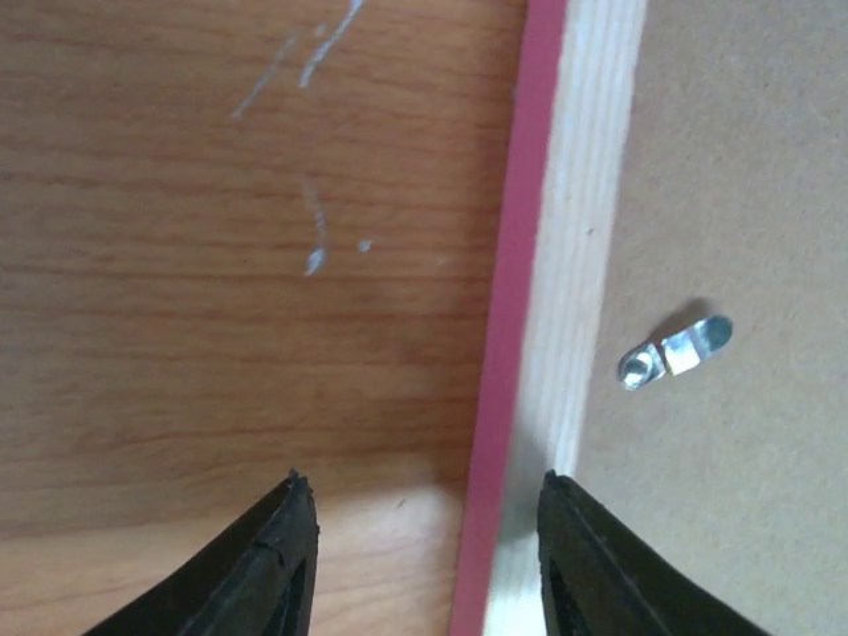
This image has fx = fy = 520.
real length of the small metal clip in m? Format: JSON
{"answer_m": 0.027}

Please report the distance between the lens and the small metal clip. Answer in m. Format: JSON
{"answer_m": 0.113}

